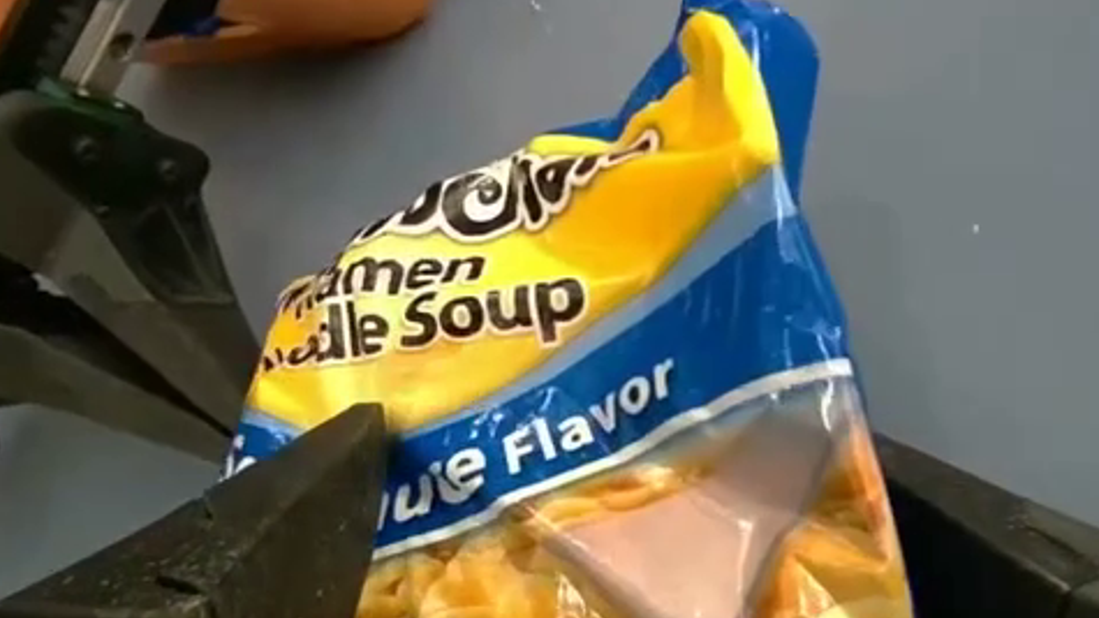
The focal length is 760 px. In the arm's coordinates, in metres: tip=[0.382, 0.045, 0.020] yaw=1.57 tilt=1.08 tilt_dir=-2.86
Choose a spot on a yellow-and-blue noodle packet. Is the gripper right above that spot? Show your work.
Yellow-and-blue noodle packet: at (635, 584)
Going straight down, the gripper lands at: (601, 446)
Offset right in the picture ≈ 0.008 m
Offset up in the picture ≈ -0.024 m
Picture right, in the arm's axes = (cos(yaw), sin(yaw)) = (cos(1.57), sin(1.57)) = (0.001, 1.000)
Picture up, in the arm's axes = (-sin(yaw), cos(yaw)) = (-1.000, 0.001)
Move = offset right × picture right + offset up × picture up = 0.008 × (0.001, 1.000) + (-0.024) × (-1.000, 0.001) = (0.024, 0.008) m
Target = tip + move = (0.382, 0.045) + (0.024, 0.008) = (0.406, 0.053) m
Length of the move = √(0.024² + 0.008²) = 0.025 m
Lined up (within 0.02 m)? 0.025 ≥ 0.02, so no
